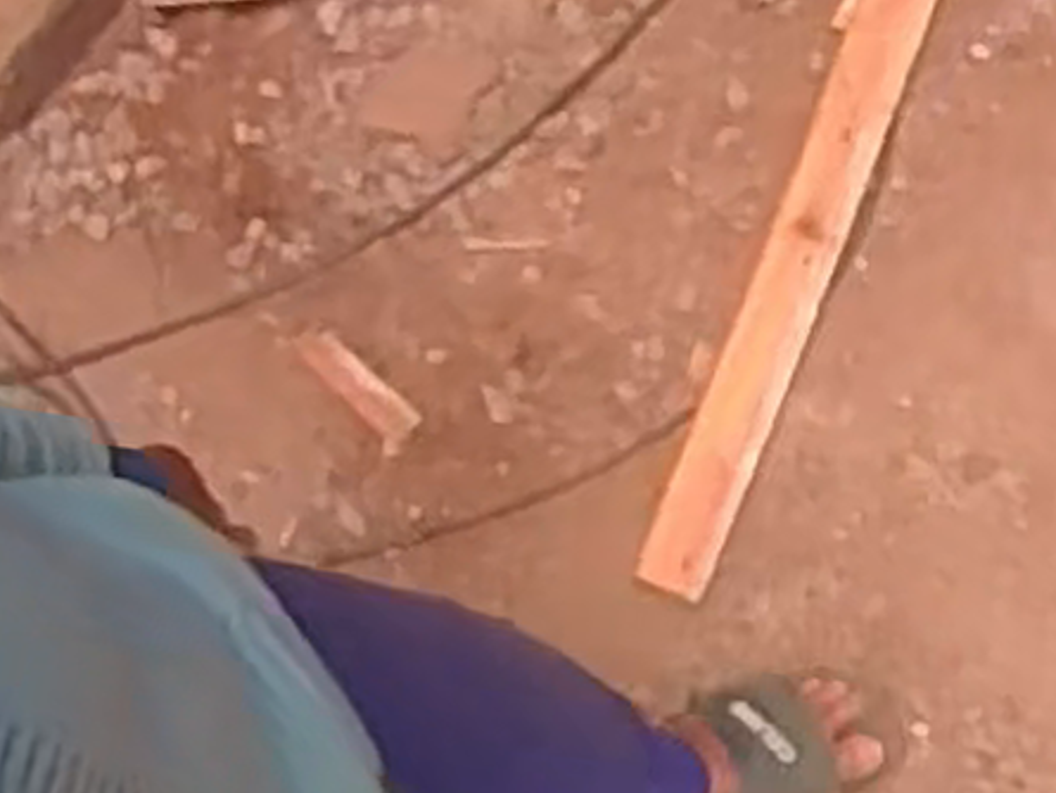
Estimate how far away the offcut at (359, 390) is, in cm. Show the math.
Edge pixels: (310, 334), (408, 439)
Actual span ≈ 11.6 cm
Span in the image = √((408 − 310)² + (439 − 334)²) = 144 px
Focal length ≈ 1890 px
Distance from the camera = focal length × actual span / span in the image = 1890 × 11.6 / 144 = 152.2 cm
